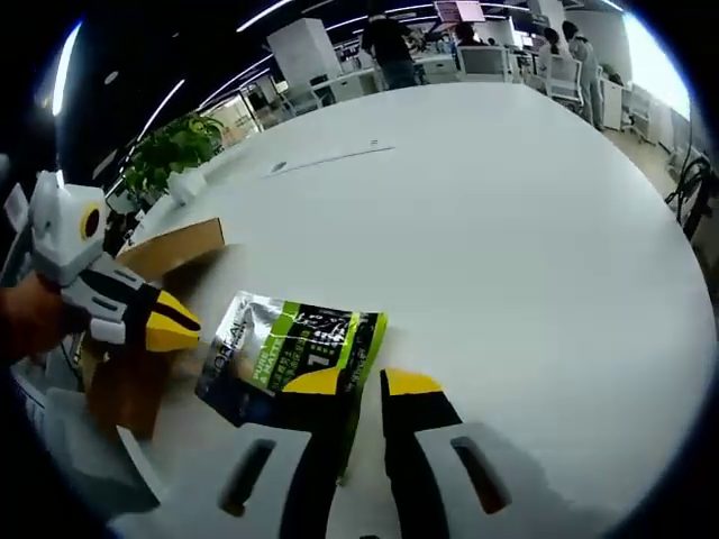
Operator: From the camera, how far is the spot at pixel (223, 273) (centimeters)? No need to be exact. Write numbers in words.
Robot: Twenty-seven centimetres
Operator: what is distance between the spot at pixel (223, 273) and the spot at pixel (219, 135)
(Unit: centimeters) No need to be exact. Write numbers in words.
Robot: Sixty-seven centimetres
Operator: If I'm looking through this camera, how far away is the spot at pixel (203, 434) (centimeters)? No need to be exact. Write numbers in words.
Robot: Thirteen centimetres
Operator: Let me know the depth of the spot at pixel (253, 127). (Unit: centimeters) No need to be exact. Write numbers in words.
Robot: Four hundred seventy-nine centimetres
Operator: Please tell me the depth of the spot at pixel (481, 399) as seen from the camera. (Unit: centimeters) No need to be exact. Write numbers in words.
Robot: Eleven centimetres
Operator: The spot at pixel (248, 416) vs the spot at pixel (219, 135): is the first one nearer the camera? Return a boolean.
Robot: True
Operator: How far is the spot at pixel (326, 267) from where the picture was taken (centimeters)? No need to be exact. Write numbers in words.
Robot: Twenty-one centimetres
Operator: Q: distance between the spot at pixel (326, 267) and the spot at pixel (253, 127) (centimeters)? No need to be exact. Write numbers in words.
Robot: Six hundred thirty-four centimetres
